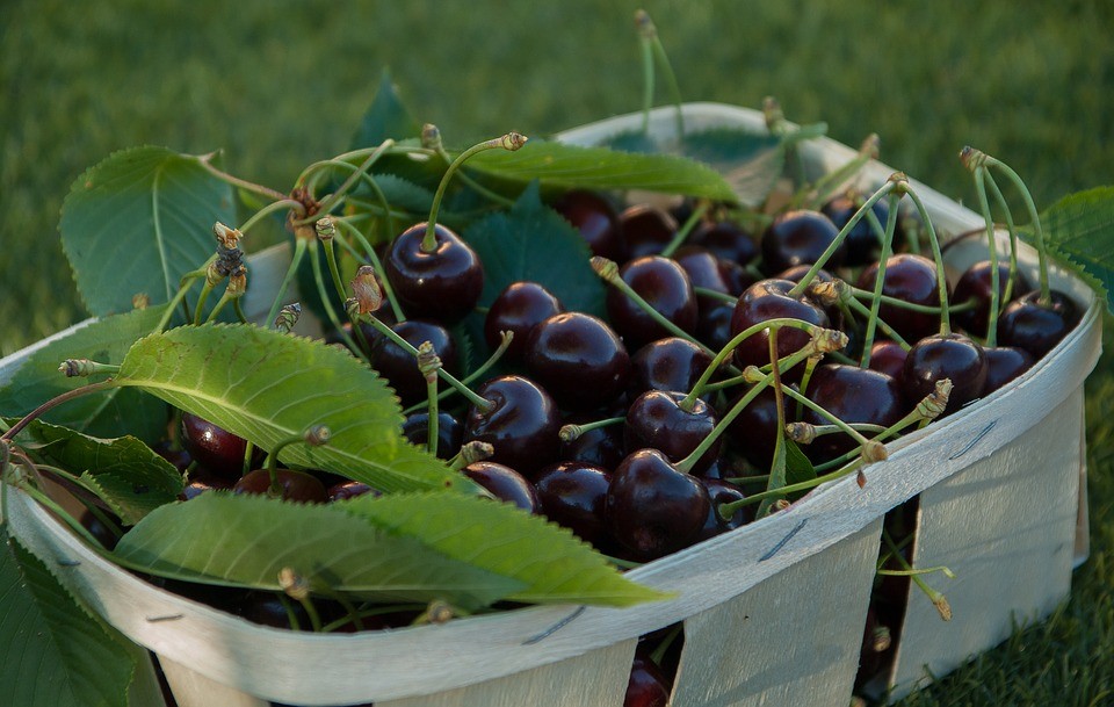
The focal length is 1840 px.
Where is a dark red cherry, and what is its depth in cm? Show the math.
Position in the image: (655, 505)
Edge pixels: (627, 456), (678, 549)
Apparent size = sqrt((678 - 627)^2 + (549 - 456)^2) = 106 px
Real size ≈ 2.5 cm
Distance from the camera = focal length * real size / apparent size = 1840 * 2.5 / 106 = 43.4 cm
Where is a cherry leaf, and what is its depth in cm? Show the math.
Position in the image: (288, 401)
Edge pixels: (138, 341), (472, 484)
Apparent size = sqrt((472 - 138)^2 + (484 - 341)^2) = 363 px
Real size ≈ 8.2 cm
Distance from the camera = focal length * real size / apparent size = 1840 * 8.2 / 363 = 41.6 cm
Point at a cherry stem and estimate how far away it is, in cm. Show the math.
Position in the image: (413, 352)
Edge pixels: (349, 309), (491, 409)
Apparent size = sqrt((491 - 349)^2 + (409 - 309)^2) = 174 px
Real size ≈ 4.3 cm
Distance from the camera = focal length * real size / apparent size = 1840 * 4.3 / 174 = 45.5 cm
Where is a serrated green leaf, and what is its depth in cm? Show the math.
Position in the image: (305, 550)
Edge pixels: (131, 529), (521, 585)
Apparent size = sqrt((521 - 131)^2 + (585 - 529)^2) = 394 px
Real size ≈ 8.4 cm
Distance from the camera = focal length * real size / apparent size = 1840 * 8.4 / 394 = 39.2 cm
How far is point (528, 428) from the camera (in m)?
0.458
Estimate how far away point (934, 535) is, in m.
0.475
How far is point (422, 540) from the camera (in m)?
0.390
